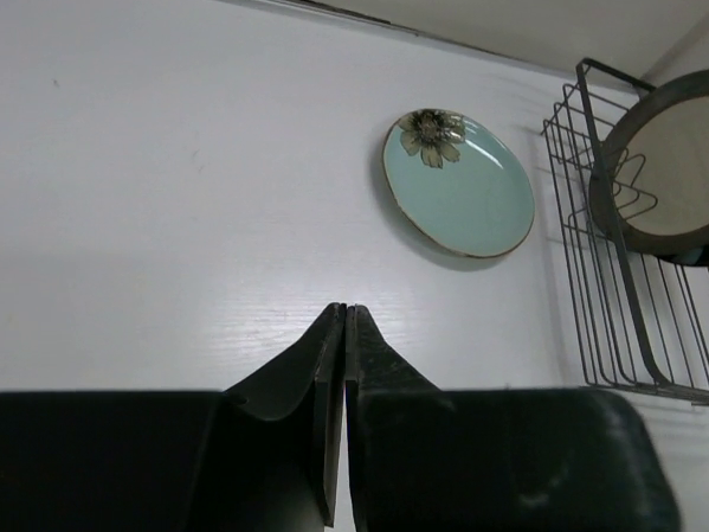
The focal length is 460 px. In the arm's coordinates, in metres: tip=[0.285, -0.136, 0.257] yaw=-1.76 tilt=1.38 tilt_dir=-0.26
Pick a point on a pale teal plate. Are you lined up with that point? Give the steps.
Pale teal plate: pixel (458, 183)
Where the gripper would land if lowered straight down: (237, 421)
Offset right in the picture ≈ 0.221 m
Offset up in the picture ≈ 0.277 m
Picture right, in the arm's axes = (cos(yaw), sin(yaw)) = (cos(-1.76), sin(-1.76)) = (-0.188, -0.982)
Picture up, in the arm's axes = (-sin(yaw), cos(yaw)) = (0.982, -0.188)
Move = offset right * picture right + offset up * picture up = 0.221 * (-0.188, -0.982) + 0.277 * (0.982, -0.188) = (0.230, -0.269) m
New position = tip + move = (0.285, -0.136) + (0.230, -0.269) = (0.515, -0.405) m
Distance to move = sqrt(0.230^2 + (-0.269)^2) = 0.354 m
Lined up (within 0.02 m)? 0.354 >= 0.02, so no
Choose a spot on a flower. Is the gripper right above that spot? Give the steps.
Flower: pixel (432, 130)
Where the gripper would land if lowered straight down: (237, 421)
Offset right in the picture ≈ 0.186 m
Offset up in the picture ≈ 0.340 m
Picture right, in the arm's axes = (cos(yaw), sin(yaw)) = (cos(-1.76), sin(-1.76)) = (-0.188, -0.982)
Picture up, in the arm's axes = (-sin(yaw), cos(yaw)) = (0.982, -0.188)
Move = offset right * picture right + offset up * picture up = 0.186 * (-0.188, -0.982) + 0.340 * (0.982, -0.188) = (0.299, -0.247) m
New position = tip + move = (0.285, -0.136) + (0.299, -0.247) = (0.584, -0.383) m
Distance to move = sqrt(0.299^2 + (-0.247)^2) = 0.388 m
Lined up (within 0.02 m)? 0.388 >= 0.02, so no
